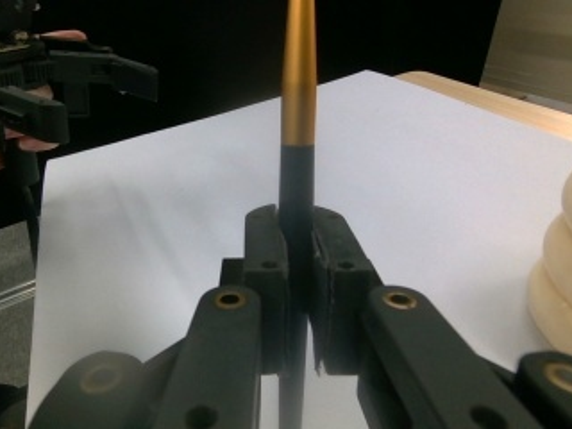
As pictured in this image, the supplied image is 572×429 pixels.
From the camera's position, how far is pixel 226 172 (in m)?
0.409

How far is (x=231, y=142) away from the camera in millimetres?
469

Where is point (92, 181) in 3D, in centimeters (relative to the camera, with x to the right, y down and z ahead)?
(-22.1, -3.8, 42.5)

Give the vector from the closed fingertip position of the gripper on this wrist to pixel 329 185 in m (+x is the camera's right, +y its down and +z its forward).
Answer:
(0.040, -0.034, 0.260)

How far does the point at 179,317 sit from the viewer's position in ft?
0.850

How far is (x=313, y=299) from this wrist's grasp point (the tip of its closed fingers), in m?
0.026

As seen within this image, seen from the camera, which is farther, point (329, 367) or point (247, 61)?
point (247, 61)

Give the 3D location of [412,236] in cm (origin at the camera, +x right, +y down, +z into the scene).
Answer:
(9.6, 1.7, 30.5)

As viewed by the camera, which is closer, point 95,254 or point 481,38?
point 95,254

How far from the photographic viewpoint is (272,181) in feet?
1.272

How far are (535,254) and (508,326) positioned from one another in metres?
0.072

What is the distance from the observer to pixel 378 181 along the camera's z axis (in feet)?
1.217

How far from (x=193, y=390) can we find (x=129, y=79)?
11.35 inches

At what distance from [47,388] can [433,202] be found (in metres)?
0.313

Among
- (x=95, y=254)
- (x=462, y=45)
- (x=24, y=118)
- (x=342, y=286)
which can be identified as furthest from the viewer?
(x=462, y=45)

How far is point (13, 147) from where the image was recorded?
283 mm

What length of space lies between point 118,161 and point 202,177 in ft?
0.423

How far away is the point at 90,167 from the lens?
1.489 ft

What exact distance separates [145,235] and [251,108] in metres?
0.286

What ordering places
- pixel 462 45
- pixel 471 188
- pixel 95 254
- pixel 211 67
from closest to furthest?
pixel 95 254 < pixel 471 188 < pixel 211 67 < pixel 462 45

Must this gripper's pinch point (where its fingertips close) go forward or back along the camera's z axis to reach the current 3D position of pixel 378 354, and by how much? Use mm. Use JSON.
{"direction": "back", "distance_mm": 44}

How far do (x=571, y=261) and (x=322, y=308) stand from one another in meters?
0.172

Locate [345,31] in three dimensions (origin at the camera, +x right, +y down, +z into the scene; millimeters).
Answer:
(145, -449, 960)

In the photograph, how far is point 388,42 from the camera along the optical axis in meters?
1.045

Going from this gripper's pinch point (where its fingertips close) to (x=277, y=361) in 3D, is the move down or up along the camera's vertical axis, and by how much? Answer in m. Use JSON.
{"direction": "down", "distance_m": 0.024}

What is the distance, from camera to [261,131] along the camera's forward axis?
485 mm

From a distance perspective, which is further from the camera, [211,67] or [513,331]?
[211,67]
